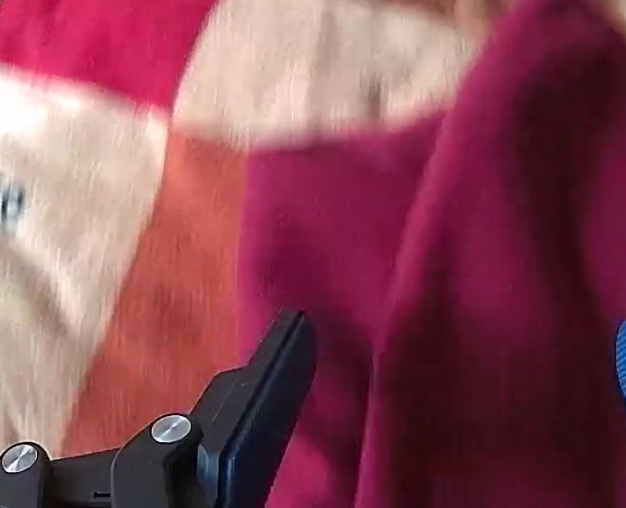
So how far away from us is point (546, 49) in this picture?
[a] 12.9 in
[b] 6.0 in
[b]
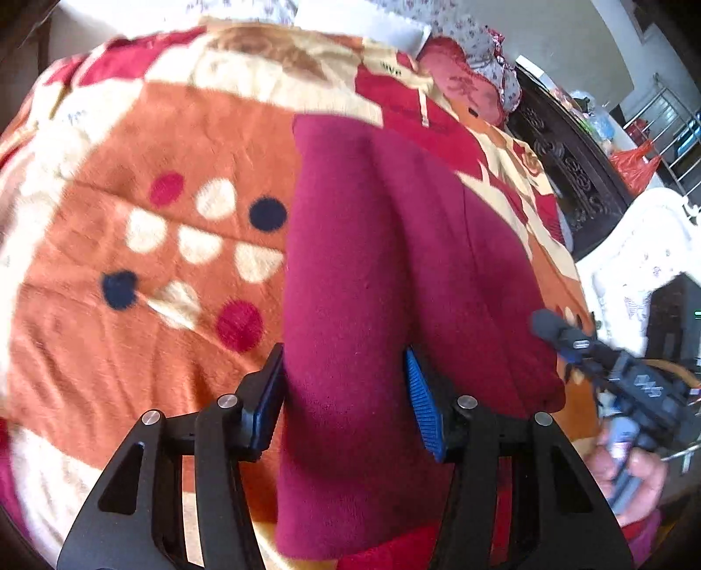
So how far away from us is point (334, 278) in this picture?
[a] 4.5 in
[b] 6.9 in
[a]
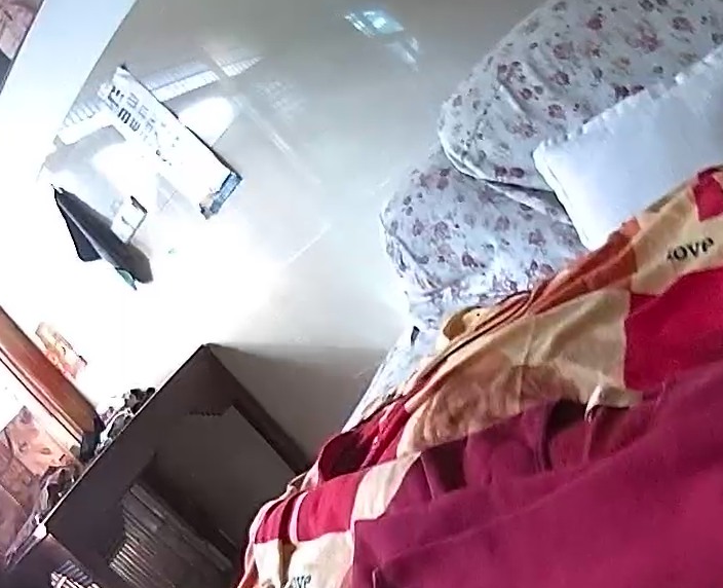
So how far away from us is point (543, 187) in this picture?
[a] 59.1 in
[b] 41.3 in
[b]
